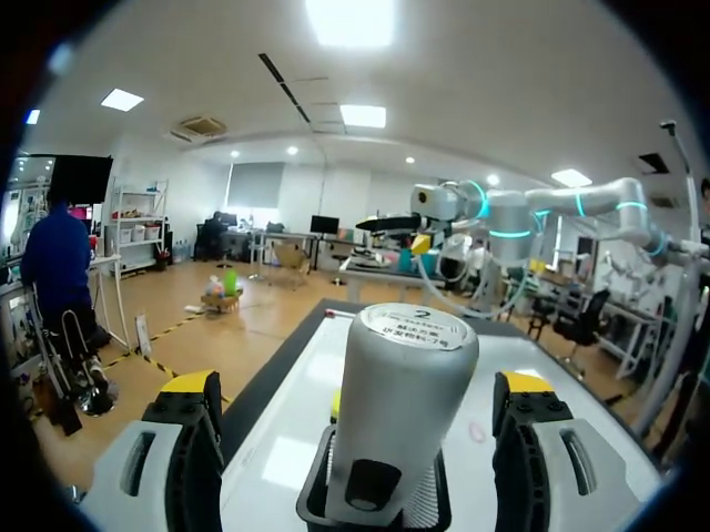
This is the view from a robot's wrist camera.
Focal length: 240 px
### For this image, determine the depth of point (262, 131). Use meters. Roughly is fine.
3.3 meters.

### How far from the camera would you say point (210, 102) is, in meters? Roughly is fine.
2.0 meters.

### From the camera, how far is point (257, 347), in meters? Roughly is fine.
1.7 meters.

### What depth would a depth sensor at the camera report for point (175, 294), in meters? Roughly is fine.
2.4 meters.

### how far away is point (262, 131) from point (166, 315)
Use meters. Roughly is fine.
3.3 meters.

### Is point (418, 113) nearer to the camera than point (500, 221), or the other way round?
Point (500, 221).

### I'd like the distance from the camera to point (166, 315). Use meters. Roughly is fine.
1.8 meters.

